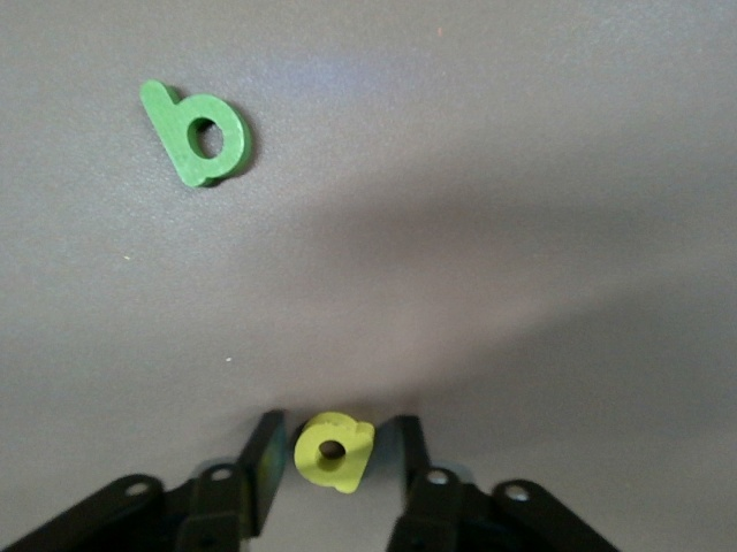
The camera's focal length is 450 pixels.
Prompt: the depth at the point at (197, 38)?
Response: 13.3 cm

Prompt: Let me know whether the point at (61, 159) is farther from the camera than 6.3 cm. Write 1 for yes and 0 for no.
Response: 1

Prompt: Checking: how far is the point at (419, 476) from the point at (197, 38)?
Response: 14.1 cm

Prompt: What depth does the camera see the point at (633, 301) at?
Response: 14.3 cm

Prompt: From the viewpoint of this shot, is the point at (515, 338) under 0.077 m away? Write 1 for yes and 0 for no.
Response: 0

